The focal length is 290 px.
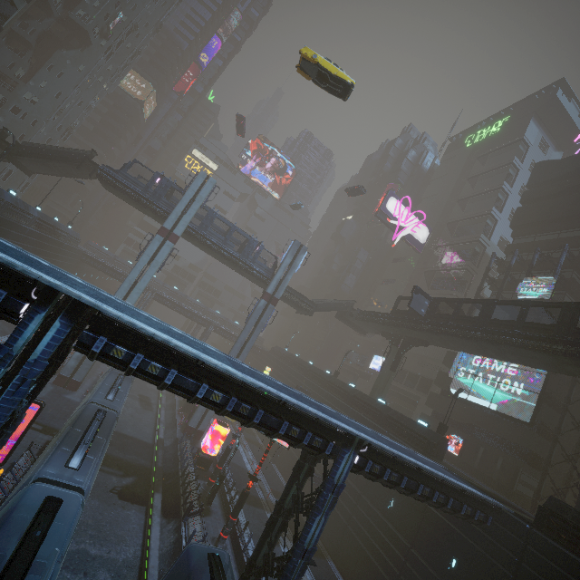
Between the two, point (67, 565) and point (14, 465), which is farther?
point (14, 465)

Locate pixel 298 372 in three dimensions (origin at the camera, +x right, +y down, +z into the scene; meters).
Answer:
(1.41, 13.56, 47.41)

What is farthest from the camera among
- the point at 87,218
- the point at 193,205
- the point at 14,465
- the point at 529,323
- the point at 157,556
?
the point at 87,218

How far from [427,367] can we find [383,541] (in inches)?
1230

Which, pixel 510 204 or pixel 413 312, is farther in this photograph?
pixel 510 204

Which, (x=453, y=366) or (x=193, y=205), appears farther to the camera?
(x=453, y=366)

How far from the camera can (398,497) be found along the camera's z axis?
24.1 meters

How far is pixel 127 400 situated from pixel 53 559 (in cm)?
2954

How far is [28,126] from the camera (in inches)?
1786

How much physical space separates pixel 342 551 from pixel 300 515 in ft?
19.2

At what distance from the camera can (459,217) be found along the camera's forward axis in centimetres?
5900

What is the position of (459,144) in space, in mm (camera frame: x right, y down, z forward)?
(42773, -36614, 73000)

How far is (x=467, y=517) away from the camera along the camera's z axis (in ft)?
58.0

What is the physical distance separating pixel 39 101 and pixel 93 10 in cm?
1690

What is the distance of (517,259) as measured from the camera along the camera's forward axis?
37906 millimetres

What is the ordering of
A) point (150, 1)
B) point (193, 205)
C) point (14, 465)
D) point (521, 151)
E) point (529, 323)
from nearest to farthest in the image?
1. point (14, 465)
2. point (529, 323)
3. point (193, 205)
4. point (150, 1)
5. point (521, 151)

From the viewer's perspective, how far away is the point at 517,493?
26.5 m

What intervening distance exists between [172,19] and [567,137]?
99850 mm

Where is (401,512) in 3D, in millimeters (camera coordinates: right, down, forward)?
(8961, 17813, 23219)

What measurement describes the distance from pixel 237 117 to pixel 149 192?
3030 centimetres

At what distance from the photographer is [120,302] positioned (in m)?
13.3

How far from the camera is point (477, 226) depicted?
5450 cm

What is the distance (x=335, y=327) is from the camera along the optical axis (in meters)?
74.9
